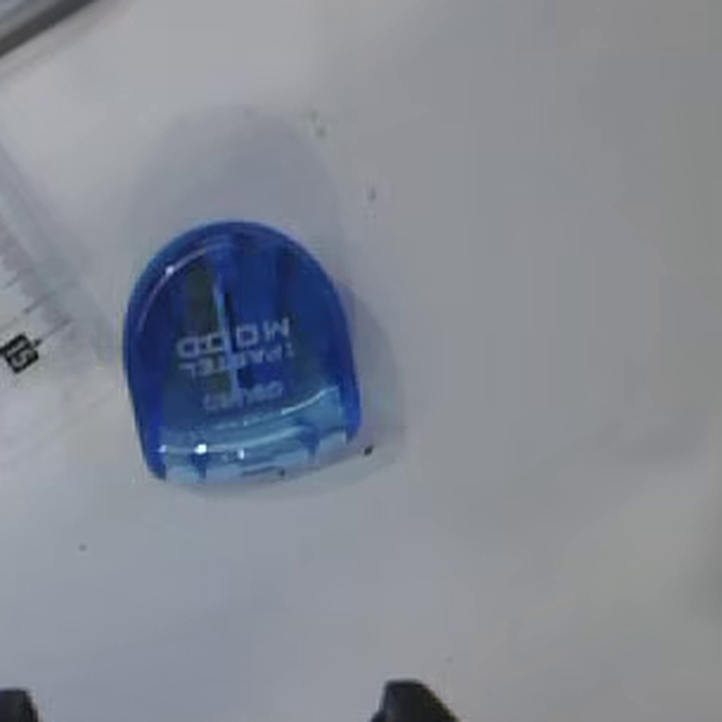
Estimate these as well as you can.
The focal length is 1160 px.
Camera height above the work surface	199 mm.
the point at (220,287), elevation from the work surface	18 mm.
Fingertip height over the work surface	84 mm.
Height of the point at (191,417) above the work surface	16 mm.
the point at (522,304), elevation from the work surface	0 mm.
